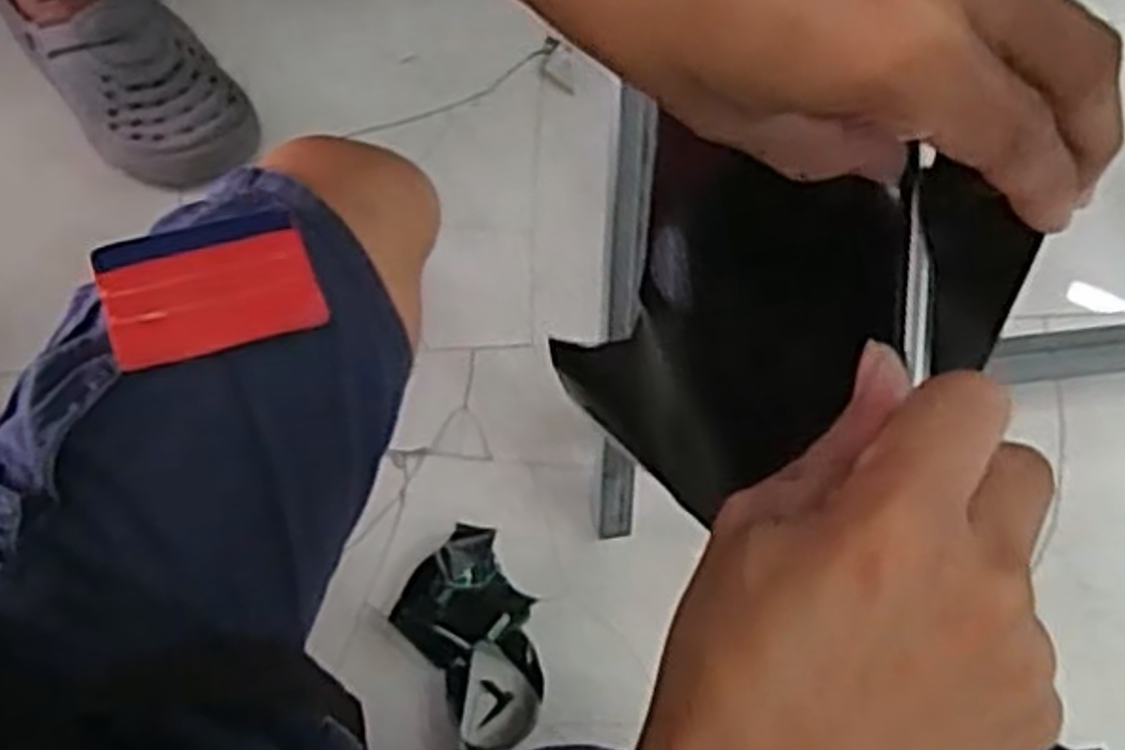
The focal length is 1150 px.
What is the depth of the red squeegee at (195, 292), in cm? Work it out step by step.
Opposite edges: (100, 311), (310, 261)
Physical size ≈ 10.4 cm
Apparent size = √((310 − 100)² + (311 − 261)²) = 216 px
Distance from the camera = focal length × physical size ÷ apparent size = 1150 × 10.4 ÷ 216 = 55.4 cm
